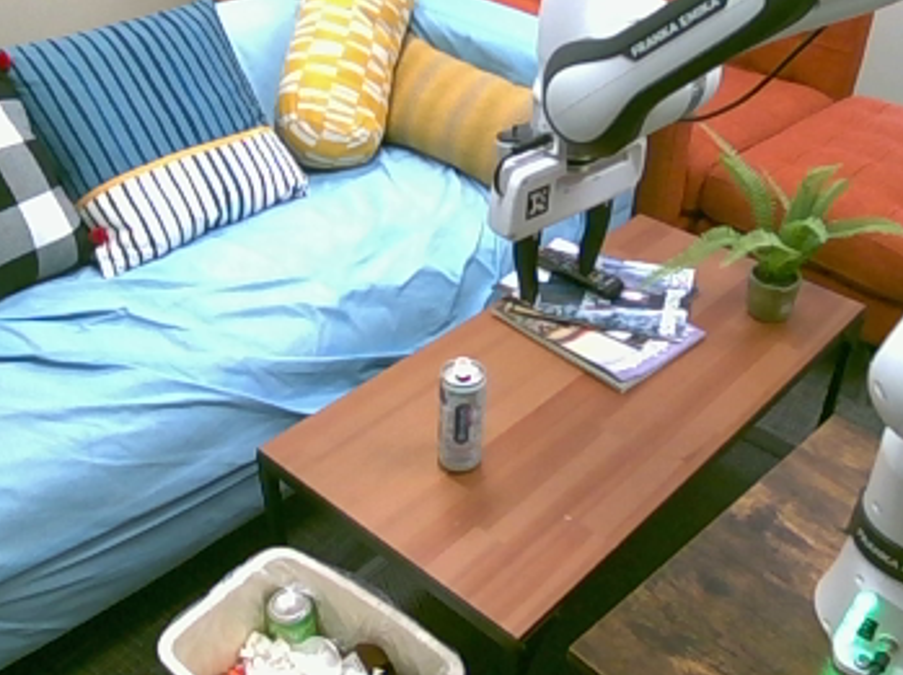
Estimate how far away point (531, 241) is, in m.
1.040
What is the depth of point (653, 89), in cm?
79.9
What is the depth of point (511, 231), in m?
0.999
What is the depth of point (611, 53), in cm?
81.0
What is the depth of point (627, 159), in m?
1.075
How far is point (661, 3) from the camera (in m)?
0.902
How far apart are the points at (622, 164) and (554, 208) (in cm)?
10.0
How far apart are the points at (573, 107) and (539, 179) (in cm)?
15.7
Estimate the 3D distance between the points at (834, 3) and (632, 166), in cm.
37.5
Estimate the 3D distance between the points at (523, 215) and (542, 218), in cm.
2.8
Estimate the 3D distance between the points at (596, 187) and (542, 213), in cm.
7.9
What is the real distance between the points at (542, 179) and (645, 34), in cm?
23.1
